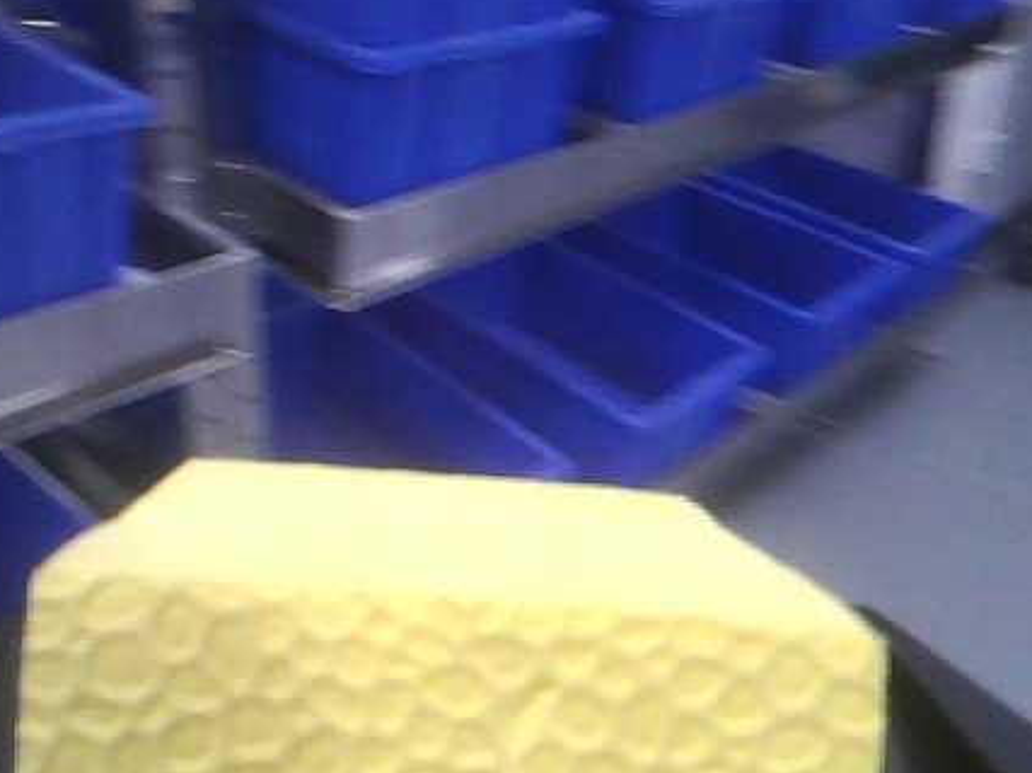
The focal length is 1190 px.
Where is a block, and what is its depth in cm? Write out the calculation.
Pixel: (366, 728)
Opposite edges: (20, 724), (880, 724)
Size in pixels = 880 − 20 = 860 px
Physical size ≈ 5.8 cm
Depth = focal length × physical size / size in pixels = 1190 × 5.8 / 860 = 8.0 cm
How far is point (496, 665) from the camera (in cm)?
8.1
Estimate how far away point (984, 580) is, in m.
2.113
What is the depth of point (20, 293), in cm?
102.6
